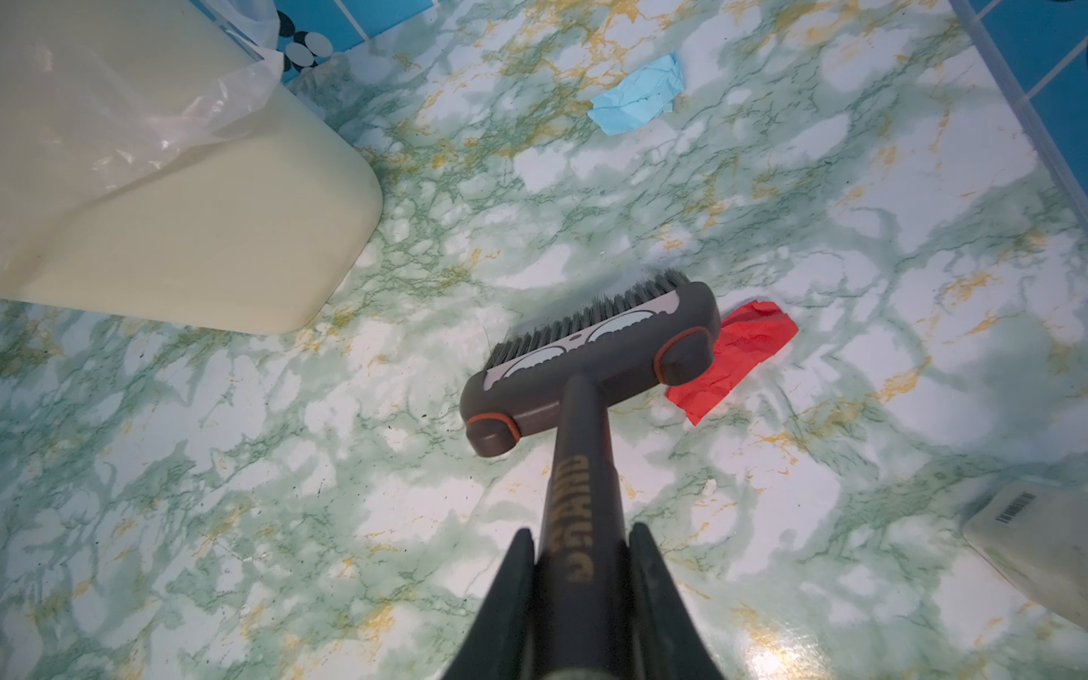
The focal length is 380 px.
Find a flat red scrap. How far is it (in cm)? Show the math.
Position in the image: (735, 352)
Endpoints: (675, 404), (780, 309)
Size in the image = √((780 − 675)² + (404 − 309)²) = 142 px
Physical size ≈ 8.9 cm
Distance from the camera = focal length × physical size / size in the image = 380 × 8.9 / 142 = 23.8 cm
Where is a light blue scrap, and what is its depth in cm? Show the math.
Position in the image: (638, 94)
Endpoints: (597, 123), (682, 73)
Size in the image = √((682 − 597)² + (123 − 73)²) = 99 px
Physical size ≈ 7.3 cm
Distance from the camera = focal length × physical size / size in the image = 380 × 7.3 / 99 = 28.0 cm
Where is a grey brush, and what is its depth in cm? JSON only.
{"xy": [587, 352], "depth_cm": 17.2}
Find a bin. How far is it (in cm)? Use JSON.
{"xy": [177, 225], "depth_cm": 23.0}
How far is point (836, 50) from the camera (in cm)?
28.0
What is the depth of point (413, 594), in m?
0.28
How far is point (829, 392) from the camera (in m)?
0.24
